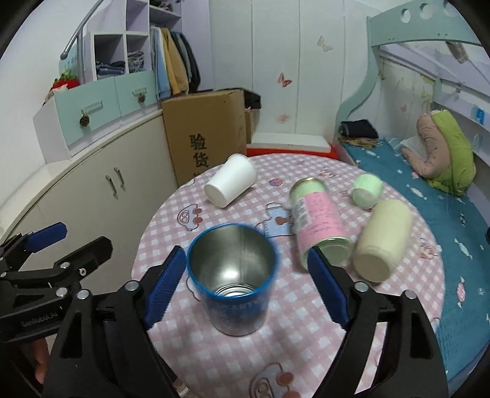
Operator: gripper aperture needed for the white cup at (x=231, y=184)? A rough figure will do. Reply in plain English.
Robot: The span of the white cup at (x=231, y=184) from edge to edge is 61 millimetres.
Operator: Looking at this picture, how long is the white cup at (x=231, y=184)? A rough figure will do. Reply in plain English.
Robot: In the real world, the longest dimension of the white cup at (x=231, y=184) is about 107 millimetres.
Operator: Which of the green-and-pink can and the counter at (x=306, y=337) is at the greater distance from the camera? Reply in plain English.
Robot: Out of the green-and-pink can and the counter, the one further from the camera is the green-and-pink can.
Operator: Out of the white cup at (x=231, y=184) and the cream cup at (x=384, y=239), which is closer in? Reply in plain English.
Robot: Of the white cup at (x=231, y=184) and the cream cup at (x=384, y=239), the lower depth value goes to the cream cup.
